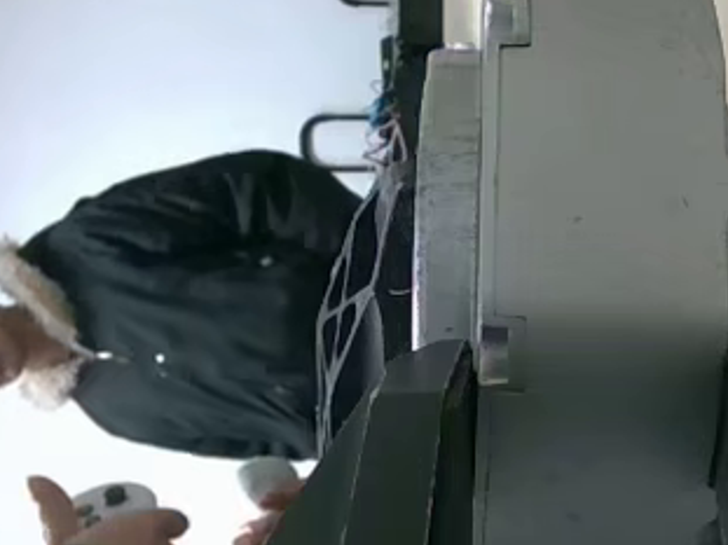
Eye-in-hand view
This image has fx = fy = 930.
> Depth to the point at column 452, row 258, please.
100 millimeters
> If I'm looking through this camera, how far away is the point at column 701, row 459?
92 millimeters
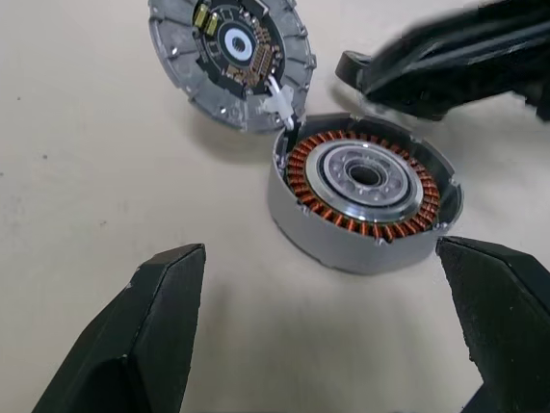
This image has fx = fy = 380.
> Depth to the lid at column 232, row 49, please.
169 millimeters
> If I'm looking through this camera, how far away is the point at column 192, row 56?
154 millimeters
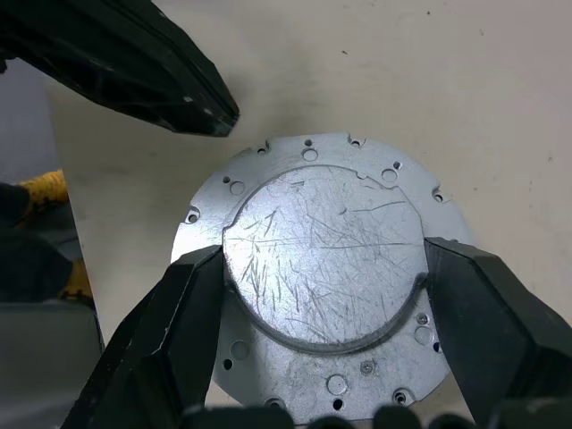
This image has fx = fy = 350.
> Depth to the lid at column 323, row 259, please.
98 millimeters
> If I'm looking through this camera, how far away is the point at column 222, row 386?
93 millimeters
